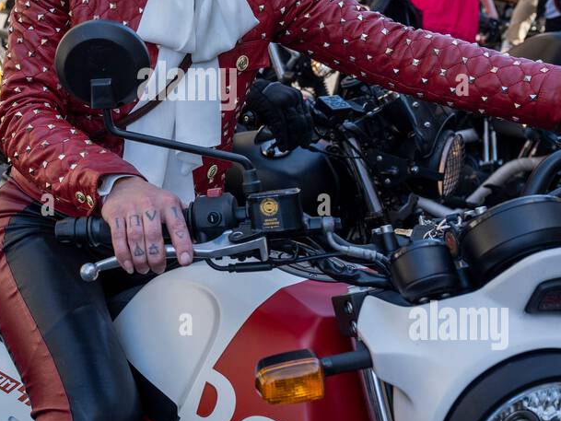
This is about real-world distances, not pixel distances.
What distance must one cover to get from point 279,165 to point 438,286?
1.94 meters

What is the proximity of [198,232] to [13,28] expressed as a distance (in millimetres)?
793

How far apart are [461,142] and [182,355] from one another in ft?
7.15

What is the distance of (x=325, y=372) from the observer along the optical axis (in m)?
1.37

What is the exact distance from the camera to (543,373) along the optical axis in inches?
51.2

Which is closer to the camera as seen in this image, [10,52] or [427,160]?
[10,52]

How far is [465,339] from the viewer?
1356mm

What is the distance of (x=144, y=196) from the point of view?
1.53 metres

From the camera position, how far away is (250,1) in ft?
6.89

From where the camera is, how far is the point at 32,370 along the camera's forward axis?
1.81 m

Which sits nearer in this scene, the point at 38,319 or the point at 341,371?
the point at 341,371

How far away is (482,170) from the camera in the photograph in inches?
181

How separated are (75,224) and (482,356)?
63 cm

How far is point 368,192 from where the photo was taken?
3358mm

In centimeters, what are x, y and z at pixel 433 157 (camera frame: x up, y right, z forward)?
(18, 53, 348)

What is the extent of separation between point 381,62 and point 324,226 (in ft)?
2.34

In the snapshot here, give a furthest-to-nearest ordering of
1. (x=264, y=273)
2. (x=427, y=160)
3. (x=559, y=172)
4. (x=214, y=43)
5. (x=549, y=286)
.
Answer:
(x=427, y=160) → (x=559, y=172) → (x=214, y=43) → (x=264, y=273) → (x=549, y=286)

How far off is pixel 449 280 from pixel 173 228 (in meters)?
0.40

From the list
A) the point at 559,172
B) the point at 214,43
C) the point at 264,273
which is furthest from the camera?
the point at 559,172

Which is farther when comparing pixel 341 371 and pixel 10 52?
pixel 10 52

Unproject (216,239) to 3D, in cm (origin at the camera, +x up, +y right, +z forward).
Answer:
(-4, -10, 149)

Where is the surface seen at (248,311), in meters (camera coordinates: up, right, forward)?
(-0.16, -0.05, 1.61)

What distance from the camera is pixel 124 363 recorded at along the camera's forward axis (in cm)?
177
